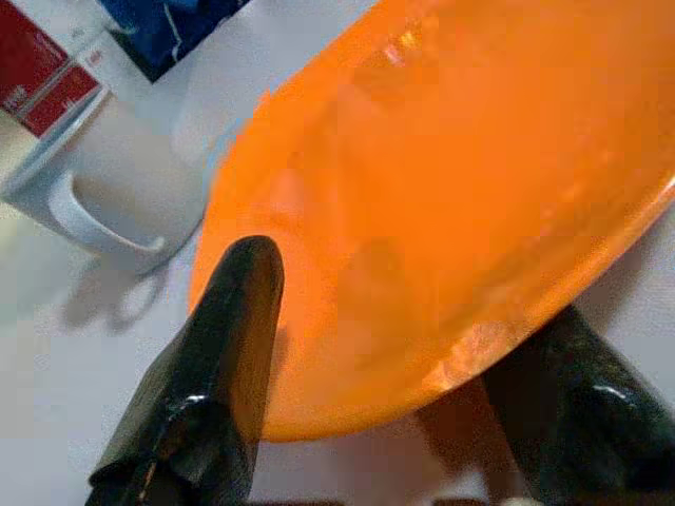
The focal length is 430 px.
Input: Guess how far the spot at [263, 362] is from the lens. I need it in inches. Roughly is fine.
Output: about 3 inches
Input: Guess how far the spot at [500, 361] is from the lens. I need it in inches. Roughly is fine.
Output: about 3 inches
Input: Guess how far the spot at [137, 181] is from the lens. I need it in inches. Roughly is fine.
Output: about 8 inches
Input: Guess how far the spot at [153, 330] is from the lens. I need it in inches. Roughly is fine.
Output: about 7 inches
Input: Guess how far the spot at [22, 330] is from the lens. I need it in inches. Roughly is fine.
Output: about 11 inches
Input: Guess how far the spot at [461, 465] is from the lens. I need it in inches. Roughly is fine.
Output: about 3 inches
